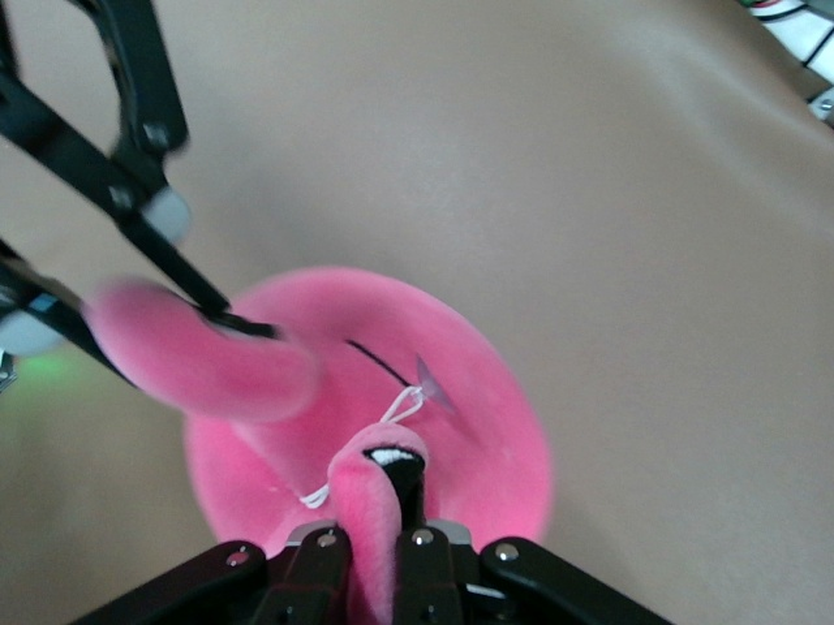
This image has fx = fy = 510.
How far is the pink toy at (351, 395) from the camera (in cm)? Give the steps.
Physical size: about 12.0 cm
Opposite edges: (196, 491), (469, 324)
Size in the image = sqrt((469 - 196)^2 + (491 - 324)^2) = 320 px
Distance from the camera = focal length * physical size / size in the image = 510 * 12.0 / 320 = 19.1 cm
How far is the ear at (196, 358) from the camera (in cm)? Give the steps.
Physical size: about 7.5 cm
Opposite edges: (84, 314), (309, 402)
Size in the image = sqrt((309 - 84)^2 + (402 - 314)^2) = 242 px
Distance from the camera = focal length * physical size / size in the image = 510 * 7.5 / 242 = 15.8 cm
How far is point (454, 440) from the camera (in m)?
0.18
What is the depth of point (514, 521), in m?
0.17
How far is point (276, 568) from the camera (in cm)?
11.3
